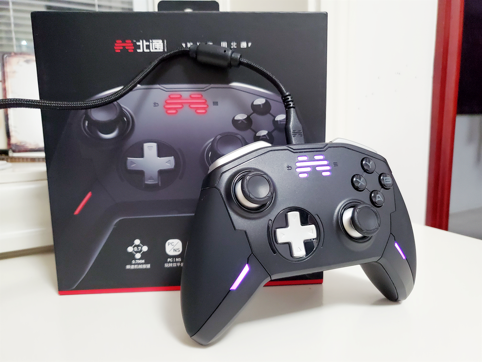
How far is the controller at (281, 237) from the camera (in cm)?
21.7
